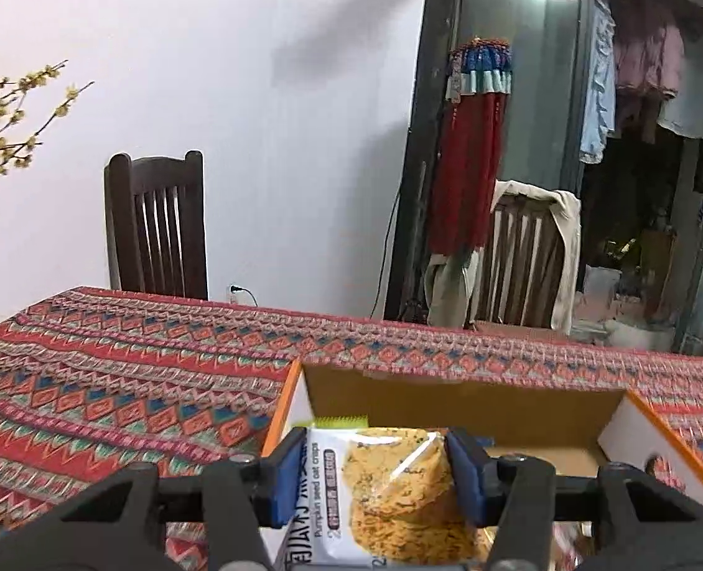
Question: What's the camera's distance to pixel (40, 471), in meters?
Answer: Estimated at 0.297 meters.

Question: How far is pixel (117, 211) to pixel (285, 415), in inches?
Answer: About 27.1 inches apart.

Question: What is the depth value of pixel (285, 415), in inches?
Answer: It's about 12.6 inches away.

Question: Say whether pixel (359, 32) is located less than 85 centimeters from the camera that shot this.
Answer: nope

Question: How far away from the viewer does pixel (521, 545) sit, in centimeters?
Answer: Depth: 6.2 centimeters.

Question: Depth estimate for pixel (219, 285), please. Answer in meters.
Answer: The depth is 1.559 meters.

